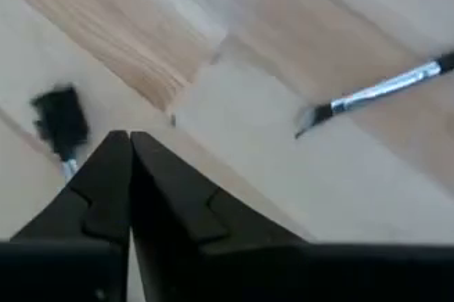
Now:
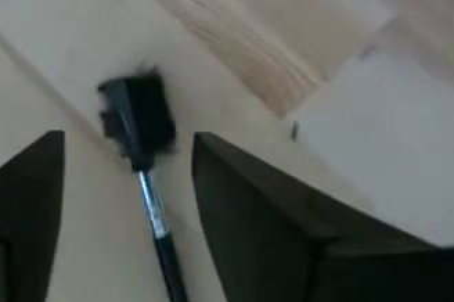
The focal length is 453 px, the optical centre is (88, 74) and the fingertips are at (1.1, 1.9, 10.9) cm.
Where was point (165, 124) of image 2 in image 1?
[81, 124]
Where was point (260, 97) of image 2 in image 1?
[147, 98]
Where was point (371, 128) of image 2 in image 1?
[225, 112]
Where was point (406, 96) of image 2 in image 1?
[244, 88]
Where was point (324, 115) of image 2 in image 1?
[192, 106]
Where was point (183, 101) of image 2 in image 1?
[92, 106]
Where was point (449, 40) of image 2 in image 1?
[269, 49]
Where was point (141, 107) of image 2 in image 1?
[63, 114]
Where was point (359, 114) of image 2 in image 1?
[215, 103]
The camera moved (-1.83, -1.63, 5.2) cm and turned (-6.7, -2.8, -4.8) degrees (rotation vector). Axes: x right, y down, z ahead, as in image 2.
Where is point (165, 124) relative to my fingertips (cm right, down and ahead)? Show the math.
Match in image 1: (81, 124)
Lens distortion: small
Without the rotation = (81, 124) rotated by (6.7, 2.8, 4.8) degrees = (101, 71)
Disparity in x = 101 − 165 = -64 px
Pixels from centre = 101 − 88 = 13 px
Depth = (focal length × move right − pixels from centre × move ahead) / disparity = (453 × (-1.83) − 13 × 5.2) / (-64) = (-828.99 − 67.6) / (-64) = -896.59 / (-64) = 14.0 cm
Right of the camera = (x − centre x) × depth / focal length = (165 − 88) × 14.0 / 453 = 2.4 cm
Down from the camera = (y − centre y) × depth / focal length = (124 − 74) × 14.0 / 453 = 1.5 cm
From the fingertips = (right, down, depth) − fingertips = (2.4, 1.5, 14.0) − (1.1, 1.9, 10.9) = (1.3, -0.4, 3.1) cm
Between the fingers? no
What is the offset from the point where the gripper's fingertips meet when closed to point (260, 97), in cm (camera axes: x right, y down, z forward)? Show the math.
Match in image 1: (147, 98)
Lens distortion: small
Without the rotation = (147, 98) rotated by (6.7, 2.8, 4.8) degrees = (170, 51)
Disparity in x = 170 − 260 = -90 px
Pixels from centre = 170 − 88 = 82 px
Depth = (focal length × move right − pixels from centre × move ahead) / disparity = (453 × (-1.83) − 82 × 5.2) / (-90) = (-828.99 − 426.4) / (-90) = -1255.39 / (-90) = 13.9 cm
Right of the camera = (x − centre x) × depth / focal length = (260 − 88) × 13.9 / 453 = 5.3 cm
Down from the camera = (y − centre y) × depth / focal length = (97 − 74) × 13.9 / 453 = 0.7 cm
From the fingertips = (right, down, depth) − fingertips = (5.3, 0.7, 13.9) − (1.1, 1.9, 10.9) = (4.2, -1.2, 3.0) cm
Between the fingers? no
